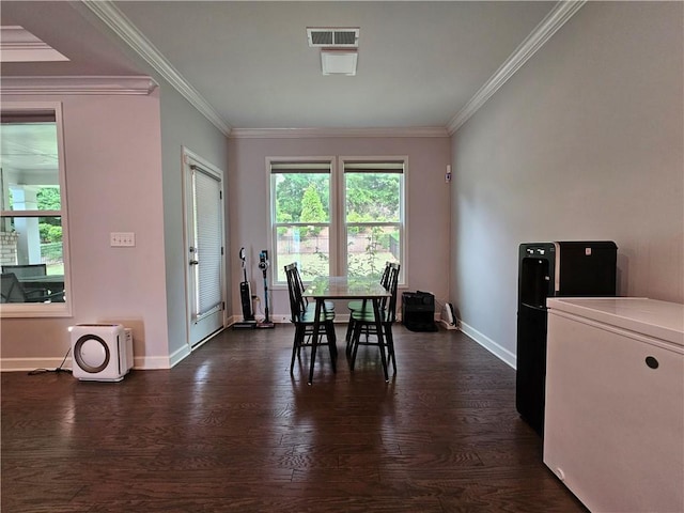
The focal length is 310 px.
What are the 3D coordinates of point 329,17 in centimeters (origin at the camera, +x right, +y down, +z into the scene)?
(-9, -169, 221)

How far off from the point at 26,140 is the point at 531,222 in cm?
461

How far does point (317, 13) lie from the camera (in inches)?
85.4

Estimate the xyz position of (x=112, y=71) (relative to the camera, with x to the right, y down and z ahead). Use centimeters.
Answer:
(-192, -155, 261)

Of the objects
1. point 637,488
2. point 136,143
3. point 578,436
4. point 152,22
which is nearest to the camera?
point 637,488

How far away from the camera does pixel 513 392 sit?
2.38 m

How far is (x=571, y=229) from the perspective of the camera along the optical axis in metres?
2.13

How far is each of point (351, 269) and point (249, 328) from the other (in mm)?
1658

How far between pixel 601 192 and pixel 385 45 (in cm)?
190

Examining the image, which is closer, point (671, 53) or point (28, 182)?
point (671, 53)

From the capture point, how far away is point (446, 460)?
5.49 ft

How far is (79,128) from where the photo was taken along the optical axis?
2.80 m

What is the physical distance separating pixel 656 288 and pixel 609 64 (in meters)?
1.29

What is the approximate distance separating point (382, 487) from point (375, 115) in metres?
3.82

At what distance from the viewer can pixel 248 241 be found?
4582 mm

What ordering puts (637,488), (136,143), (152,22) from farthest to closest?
(136,143)
(152,22)
(637,488)

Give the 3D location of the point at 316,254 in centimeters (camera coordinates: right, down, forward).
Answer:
(-37, -2, 464)

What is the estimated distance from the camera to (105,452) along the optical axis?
1763mm

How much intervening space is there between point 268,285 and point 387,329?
234 centimetres

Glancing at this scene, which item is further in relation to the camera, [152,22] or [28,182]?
[28,182]

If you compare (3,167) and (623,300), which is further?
(3,167)

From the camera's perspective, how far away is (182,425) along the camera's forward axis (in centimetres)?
201

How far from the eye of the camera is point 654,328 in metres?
1.05
